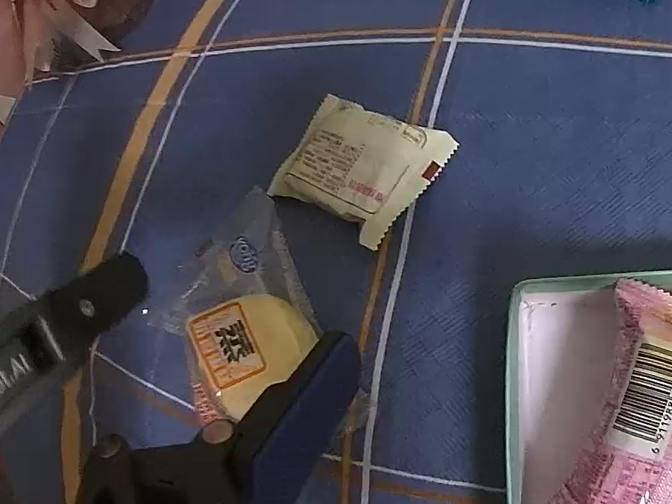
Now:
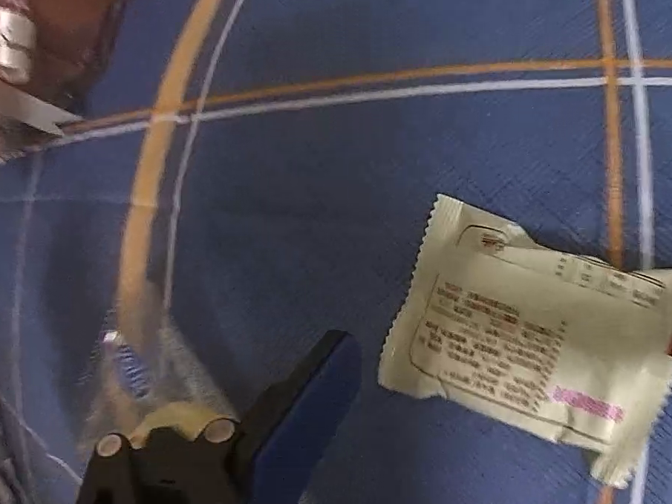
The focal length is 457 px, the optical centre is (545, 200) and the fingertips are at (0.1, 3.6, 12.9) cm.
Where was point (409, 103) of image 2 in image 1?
[326, 48]
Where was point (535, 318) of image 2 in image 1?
[350, 142]
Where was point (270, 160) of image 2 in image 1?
[243, 77]
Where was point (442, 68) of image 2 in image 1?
[349, 31]
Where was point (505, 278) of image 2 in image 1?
[342, 122]
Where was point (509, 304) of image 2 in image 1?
[339, 135]
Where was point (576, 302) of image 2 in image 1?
[372, 134]
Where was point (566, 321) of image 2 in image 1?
[365, 143]
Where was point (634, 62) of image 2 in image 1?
[456, 29]
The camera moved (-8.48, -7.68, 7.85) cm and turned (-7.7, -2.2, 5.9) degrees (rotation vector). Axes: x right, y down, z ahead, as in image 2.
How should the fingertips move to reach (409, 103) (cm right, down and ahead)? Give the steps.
Same point in image 1: (326, 48)
Lens distortion: too large to triangulate
Depth ~ 16.0 cm
Right of the camera ~ -5.0 cm
Down from the camera ~ -3.6 cm
Offset = (right, down, depth) - fingertips = (-5.0, -3.6, 16.0) - (0.1, 3.6, 12.9) = (-5.1, -7.2, 3.1) cm
Between the fingers? no
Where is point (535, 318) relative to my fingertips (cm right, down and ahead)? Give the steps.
Same point in image 1: (350, 142)
Lens distortion: large, but it mostly cancels out here
With the camera's turn undone = (350, 142) rotated by (7.7, 2.2, -5.9) degrees = (358, 100)
Parallax in y = 100 - 318 = -218 px
Pixels from centre = 100 - 200 = -100 px
Depth = (focal length * move down - pixels from centre * move ahead) / parallax = (457 * (-7.68) - (-100) * 7.85) / (-218) = (-3509.76 - (-785)) / (-218) = -2724.76 / (-218) = 12.5 cm
Right of the camera = (x - centre x) * depth / focal length = (535 - 545) * 12.5 / 457 = -0.3 cm
Down from the camera = (y - centre y) * depth / focal length = (318 - 200) * 12.5 / 457 = 3.2 cm
Offset = (right, down, depth) - fingertips = (-0.3, 3.2, 12.5) - (0.1, 3.6, 12.9) = (-0.4, -0.4, -0.4) cm
Between the fingers? yes
